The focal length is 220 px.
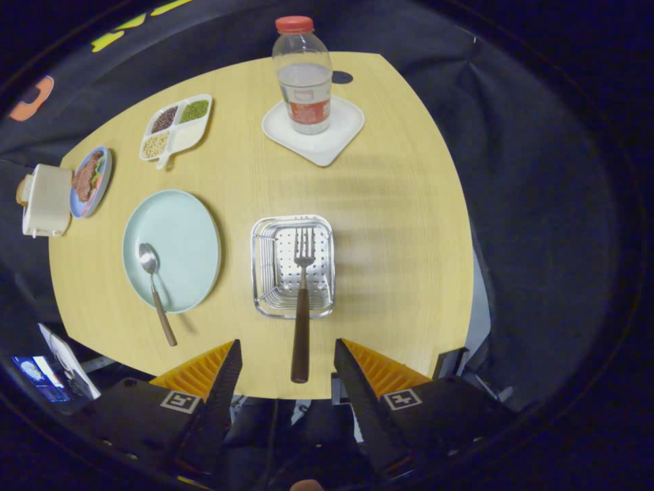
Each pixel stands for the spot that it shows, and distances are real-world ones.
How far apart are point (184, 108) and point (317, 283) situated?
458mm

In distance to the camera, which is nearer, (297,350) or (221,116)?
(297,350)

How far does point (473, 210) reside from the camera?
24.40 inches

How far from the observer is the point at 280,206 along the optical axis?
0.954 feet

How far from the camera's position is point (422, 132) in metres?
0.308

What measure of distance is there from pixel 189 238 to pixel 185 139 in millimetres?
209

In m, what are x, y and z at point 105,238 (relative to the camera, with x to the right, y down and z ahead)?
(-0.447, -0.021, 0.273)

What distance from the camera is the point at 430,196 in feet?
0.988

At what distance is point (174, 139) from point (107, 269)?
0.331m

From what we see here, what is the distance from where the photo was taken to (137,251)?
270mm

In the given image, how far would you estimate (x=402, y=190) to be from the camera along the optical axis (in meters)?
0.300

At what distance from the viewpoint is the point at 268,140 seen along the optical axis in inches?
11.63

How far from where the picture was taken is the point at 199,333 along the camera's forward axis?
276 mm

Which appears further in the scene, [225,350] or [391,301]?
[391,301]

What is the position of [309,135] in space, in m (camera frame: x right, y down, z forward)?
(-0.020, -0.192, 0.294)

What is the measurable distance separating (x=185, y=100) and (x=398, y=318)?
2.007 feet

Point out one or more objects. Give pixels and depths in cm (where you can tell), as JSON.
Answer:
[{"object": "clear bottle", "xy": [302, 79]}, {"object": "divided dish", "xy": [176, 128], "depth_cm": 27.8}, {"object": "white square tray", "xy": [321, 139], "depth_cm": 29.4}, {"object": "table", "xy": [396, 225], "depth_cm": 29.6}, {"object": "small blue plate", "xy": [90, 181]}, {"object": "wire holder", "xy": [291, 266]}]
